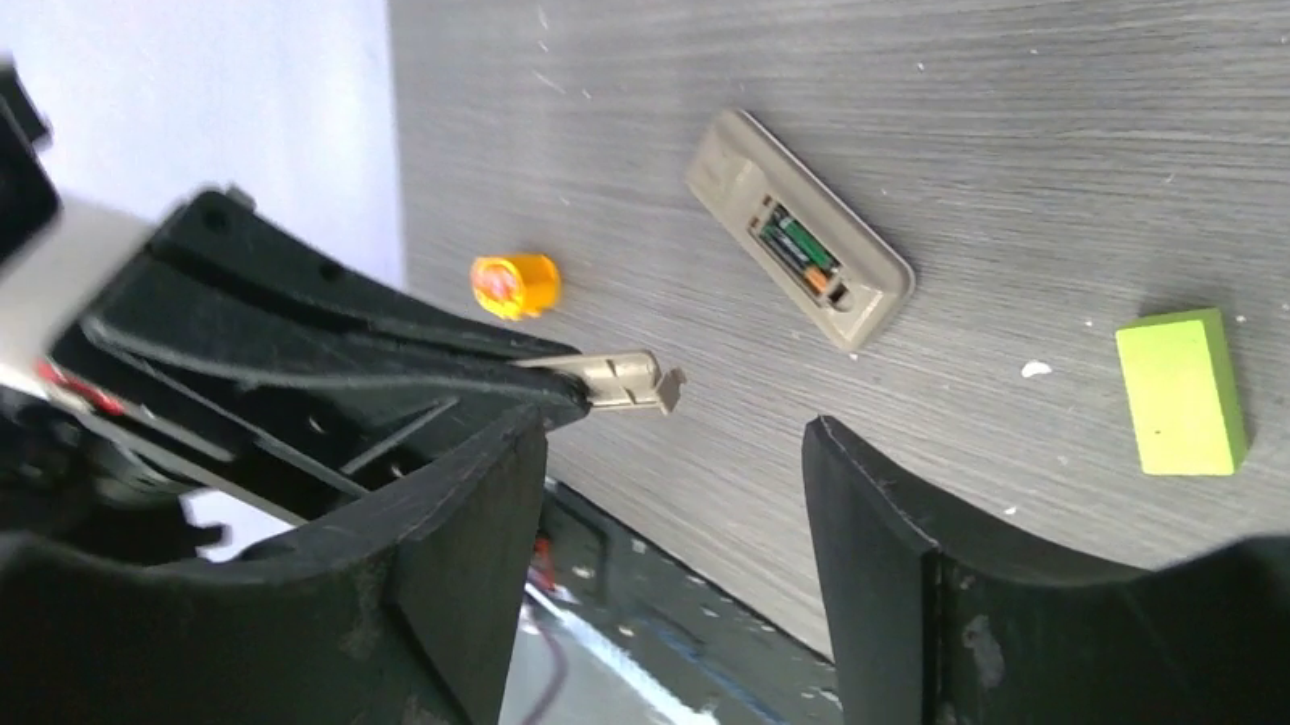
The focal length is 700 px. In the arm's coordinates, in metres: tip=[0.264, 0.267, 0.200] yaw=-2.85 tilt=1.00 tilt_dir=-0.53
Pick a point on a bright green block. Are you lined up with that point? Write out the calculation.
Bright green block: pixel (1174, 350)
Spot straight below the gripper: (1020, 316)
Offset right in the picture: about 0.057 m
Offset up in the picture: about 0.000 m
Picture right, in the arm's axes = (cos(yaw), sin(yaw)) = (cos(-2.85), sin(-2.85)) = (-0.958, -0.287)
Picture up, in the arm's axes = (-sin(yaw), cos(yaw)) = (0.287, -0.958)
Move = offset right * picture right + offset up * picture up = 0.057 * (-0.958, -0.287) + 0.000 * (0.287, -0.958) = (-0.055, -0.016) m
New position = tip + move = (0.264, 0.267) + (-0.055, -0.016) = (0.209, 0.251) m
Length of the move = sqrt((-0.055)^2 + (-0.016)^2) = 0.057 m
Lined up (within 0.02 m)? 0.057 >= 0.02, so no
